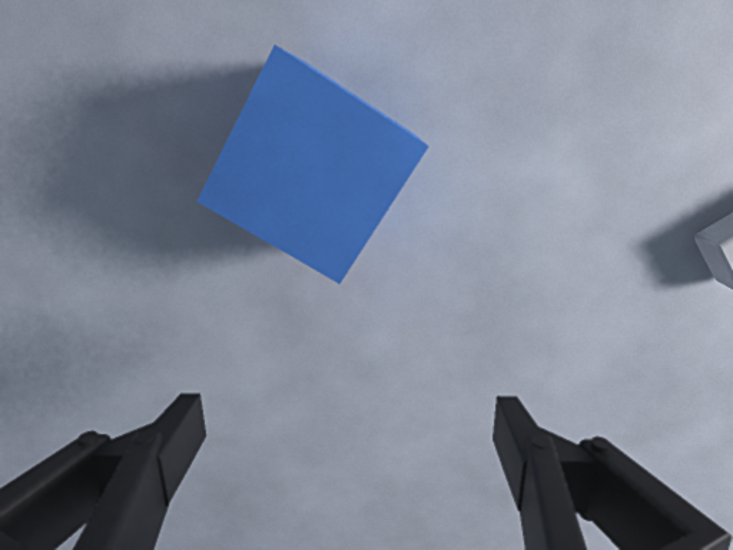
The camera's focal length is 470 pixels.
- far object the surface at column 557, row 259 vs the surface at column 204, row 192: The surface at column 557, row 259
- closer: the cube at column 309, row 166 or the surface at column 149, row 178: The cube at column 309, row 166
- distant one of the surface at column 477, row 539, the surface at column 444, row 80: The surface at column 477, row 539
